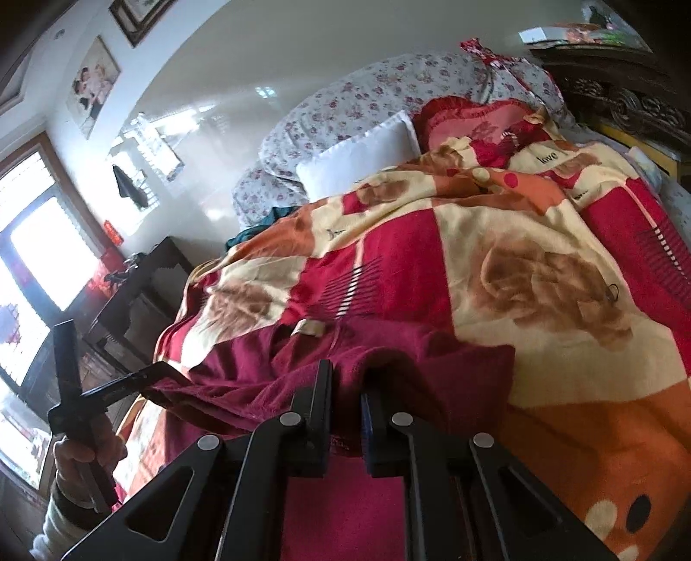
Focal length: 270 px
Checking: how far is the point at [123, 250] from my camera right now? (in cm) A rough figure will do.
186 cm

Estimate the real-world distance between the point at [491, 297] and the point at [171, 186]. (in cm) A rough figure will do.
183 cm

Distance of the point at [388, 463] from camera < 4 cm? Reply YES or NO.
NO

